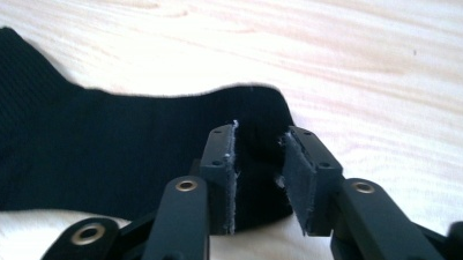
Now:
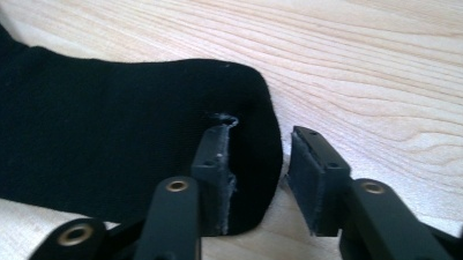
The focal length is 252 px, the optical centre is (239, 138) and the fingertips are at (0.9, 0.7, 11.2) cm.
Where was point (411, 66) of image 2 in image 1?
[352, 95]
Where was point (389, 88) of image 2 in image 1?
[334, 113]
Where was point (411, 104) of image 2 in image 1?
[350, 126]
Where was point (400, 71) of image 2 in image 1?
[343, 99]
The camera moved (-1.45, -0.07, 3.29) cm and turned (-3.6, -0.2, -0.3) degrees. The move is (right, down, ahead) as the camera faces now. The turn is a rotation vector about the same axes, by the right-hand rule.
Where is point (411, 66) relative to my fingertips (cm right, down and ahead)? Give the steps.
Match in image 1: (352, 95)
Lens distortion: small
With the camera's turn undone = (352, 95) rotated by (3.6, 0.2, 0.3) degrees = (355, 79)
Shift in x = 355 - 411 = -56 px
Pixels from centre = 355 - 239 = 116 px
Depth = (focal length * move right - pixels from centre * move ahead) / shift = (252 * (-1.45) - 116 * 3.29) / (-56) = (-365.4 - 381.64) / (-56) = -747.04 / (-56) = 13.3 cm
Right of the camera = (x - centre x) * depth / focal length = (411 - 239) * 13.3 / 252 = 9.1 cm
Down from the camera = (y - centre y) * depth / focal length = (66 - 138) * 13.3 / 252 = -3.8 cm
From the fingertips = (right, down, depth) - fingertips = (9.1, -3.8, 13.3) - (0.9, 0.7, 11.2) = (8.2, -4.5, 2.1) cm
Is that point where the fingertips would close? no
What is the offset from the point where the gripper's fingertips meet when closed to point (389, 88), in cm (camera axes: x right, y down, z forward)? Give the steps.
Match in image 1: (334, 113)
Lens distortion: small
With the camera's turn undone = (334, 113) rotated by (3.6, 0.2, 0.3) degrees = (336, 97)
Shift in x = 336 - 389 = -53 px
Pixels from centre = 336 - 239 = 97 px
Depth = (focal length * move right - pixels from centre * move ahead) / shift = (252 * (-1.45) - 97 * 3.29) / (-53) = (-365.4 - 319.13) / (-53) = -684.53 / (-53) = 12.9 cm
Right of the camera = (x - centre x) * depth / focal length = (389 - 239) * 12.9 / 252 = 7.7 cm
Down from the camera = (y - centre y) * depth / focal length = (88 - 138) * 12.9 / 252 = -2.6 cm
From the fingertips = (right, down, depth) - fingertips = (7.7, -2.6, 12.9) - (0.9, 0.7, 11.2) = (6.8, -3.3, 1.7) cm
Is that point where the fingertips would close? no
